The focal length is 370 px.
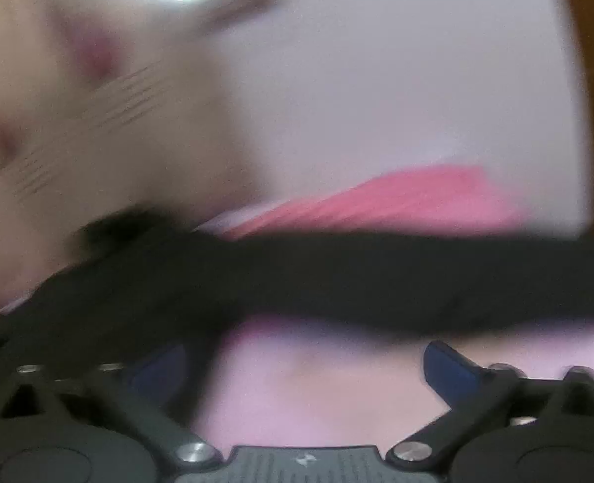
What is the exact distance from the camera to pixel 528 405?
0.236 ft

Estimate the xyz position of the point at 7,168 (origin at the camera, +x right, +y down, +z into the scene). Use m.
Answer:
(-0.561, -0.150, 0.544)

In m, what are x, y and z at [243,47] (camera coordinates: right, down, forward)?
(-0.085, -0.301, 0.515)

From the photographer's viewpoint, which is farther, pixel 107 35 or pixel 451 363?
pixel 107 35

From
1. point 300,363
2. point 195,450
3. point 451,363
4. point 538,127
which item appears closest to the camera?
point 195,450

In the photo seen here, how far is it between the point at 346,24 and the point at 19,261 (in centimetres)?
88.3

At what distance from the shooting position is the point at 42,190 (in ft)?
1.966

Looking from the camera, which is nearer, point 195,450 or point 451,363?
point 195,450

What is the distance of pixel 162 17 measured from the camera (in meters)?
0.474

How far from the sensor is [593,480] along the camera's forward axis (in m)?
0.035

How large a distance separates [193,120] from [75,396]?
1.793 feet

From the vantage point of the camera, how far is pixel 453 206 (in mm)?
422

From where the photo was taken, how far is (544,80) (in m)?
0.486

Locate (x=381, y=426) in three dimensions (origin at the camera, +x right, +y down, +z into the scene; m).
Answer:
(0.052, 0.116, 0.208)

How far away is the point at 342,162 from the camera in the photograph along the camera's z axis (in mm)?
588

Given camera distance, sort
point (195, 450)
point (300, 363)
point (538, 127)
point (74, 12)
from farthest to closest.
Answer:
1. point (538, 127)
2. point (74, 12)
3. point (300, 363)
4. point (195, 450)

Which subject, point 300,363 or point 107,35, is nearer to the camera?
point 300,363

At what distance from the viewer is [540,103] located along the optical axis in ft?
1.654

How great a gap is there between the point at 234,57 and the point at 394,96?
25.7 cm

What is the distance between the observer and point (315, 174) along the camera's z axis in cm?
60.0

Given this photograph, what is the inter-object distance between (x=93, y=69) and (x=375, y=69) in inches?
17.44

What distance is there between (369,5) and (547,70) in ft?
1.061

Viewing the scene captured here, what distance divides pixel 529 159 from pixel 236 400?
1.977 feet
